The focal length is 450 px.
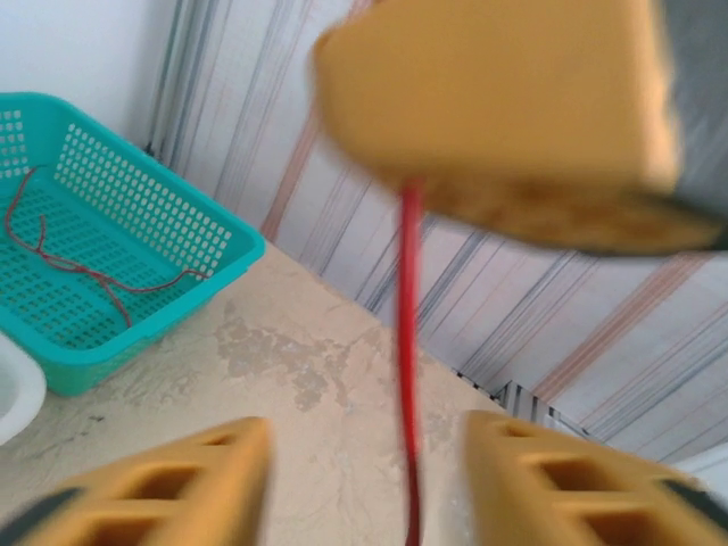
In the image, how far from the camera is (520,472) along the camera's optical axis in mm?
66

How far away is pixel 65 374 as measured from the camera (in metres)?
0.345

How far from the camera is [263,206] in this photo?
2.504ft

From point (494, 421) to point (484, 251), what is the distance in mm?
585

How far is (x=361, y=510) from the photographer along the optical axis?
431 millimetres

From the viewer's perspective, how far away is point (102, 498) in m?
0.062

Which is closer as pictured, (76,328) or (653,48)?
(653,48)

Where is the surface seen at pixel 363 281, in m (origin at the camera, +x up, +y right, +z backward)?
(-0.019, 0.007, -0.743)

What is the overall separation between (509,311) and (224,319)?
408 millimetres

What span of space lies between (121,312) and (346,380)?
0.269 m

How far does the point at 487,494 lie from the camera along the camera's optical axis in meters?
0.080

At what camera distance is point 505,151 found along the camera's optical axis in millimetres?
50

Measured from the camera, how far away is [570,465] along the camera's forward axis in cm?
7.1

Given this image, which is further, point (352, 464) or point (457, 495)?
point (457, 495)

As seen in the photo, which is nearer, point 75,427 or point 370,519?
point 75,427

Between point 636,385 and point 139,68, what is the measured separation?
926 mm

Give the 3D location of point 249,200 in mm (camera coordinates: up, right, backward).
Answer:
(120, -190, -768)

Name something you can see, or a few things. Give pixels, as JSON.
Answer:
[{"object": "thin dark red cable", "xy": [100, 276]}]
